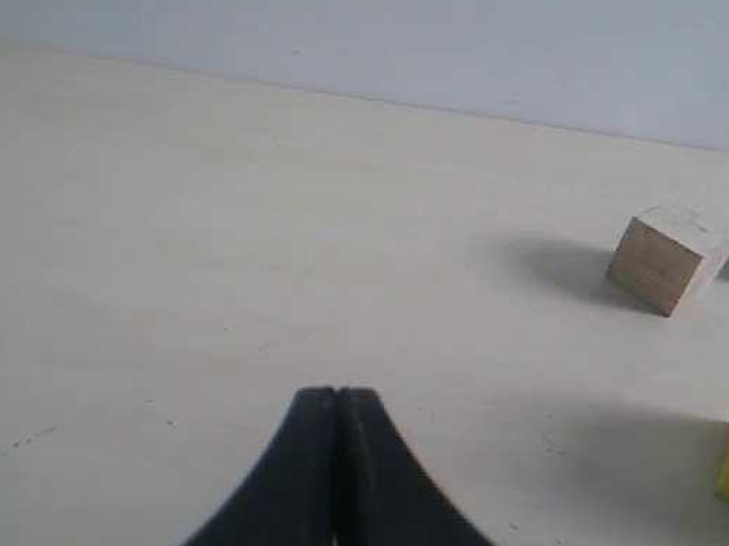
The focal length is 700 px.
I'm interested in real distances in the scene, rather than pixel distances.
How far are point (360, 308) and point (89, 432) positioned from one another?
6.56 inches

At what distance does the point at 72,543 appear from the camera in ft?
0.904

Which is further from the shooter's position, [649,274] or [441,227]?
[441,227]

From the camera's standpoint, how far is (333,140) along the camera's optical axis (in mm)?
588

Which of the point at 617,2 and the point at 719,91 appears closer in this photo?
the point at 617,2

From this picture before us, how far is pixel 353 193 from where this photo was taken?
1.720ft

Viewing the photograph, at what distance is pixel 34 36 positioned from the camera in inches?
24.67

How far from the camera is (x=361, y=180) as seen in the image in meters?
0.542

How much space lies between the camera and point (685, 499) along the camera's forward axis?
34.9cm

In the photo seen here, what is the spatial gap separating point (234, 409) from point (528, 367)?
6.64 inches

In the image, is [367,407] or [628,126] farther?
[628,126]

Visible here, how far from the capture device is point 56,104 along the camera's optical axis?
55.4cm

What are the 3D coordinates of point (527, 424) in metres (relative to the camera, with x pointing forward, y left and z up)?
(0.369, -0.084, -0.078)

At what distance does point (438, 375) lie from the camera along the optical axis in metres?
0.385

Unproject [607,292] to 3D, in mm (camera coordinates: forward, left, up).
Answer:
(477, -161, -13)

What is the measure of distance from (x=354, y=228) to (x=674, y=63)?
370 millimetres

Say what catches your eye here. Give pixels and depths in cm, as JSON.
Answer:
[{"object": "small wooden cube", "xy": [669, 258], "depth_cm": 45.4}]

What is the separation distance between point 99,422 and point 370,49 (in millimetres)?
437
